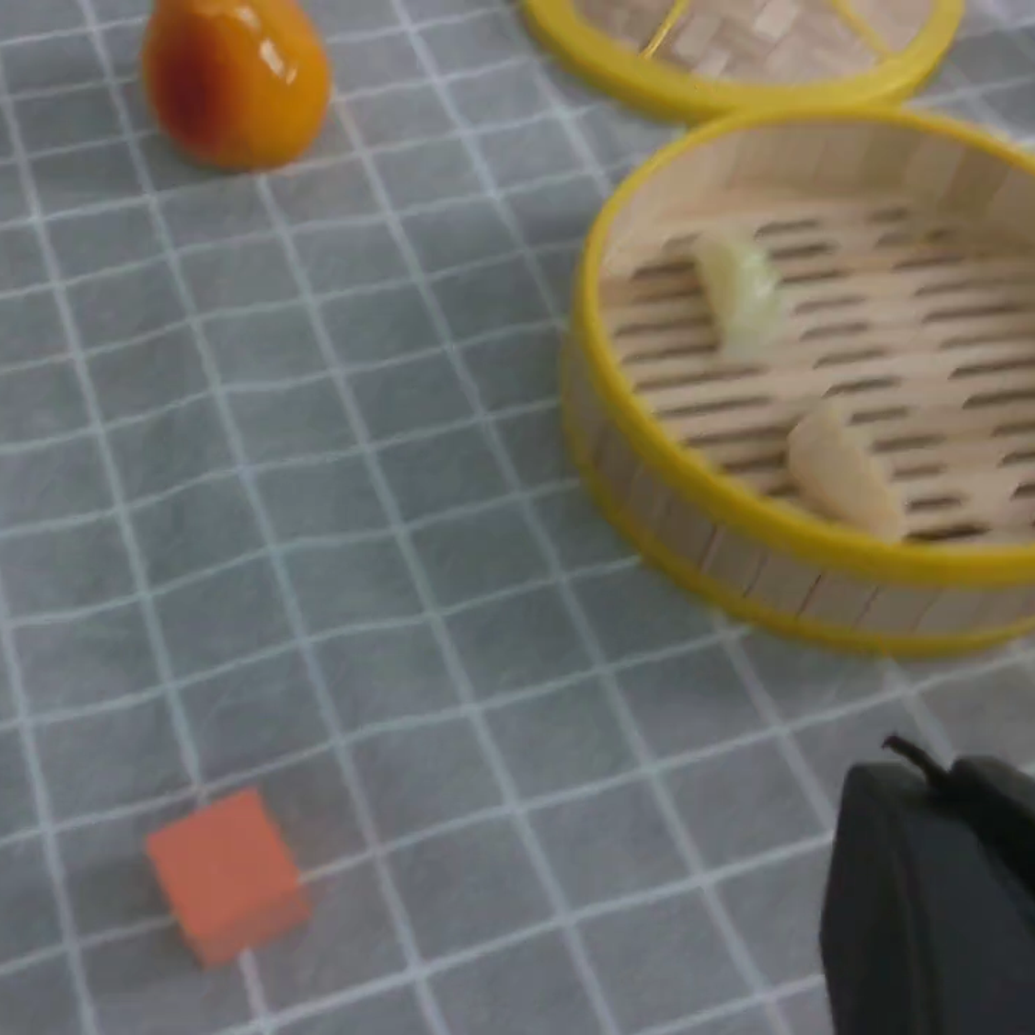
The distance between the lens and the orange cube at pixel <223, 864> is 380 millimeters.
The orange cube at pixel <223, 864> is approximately 36 millimeters in width.
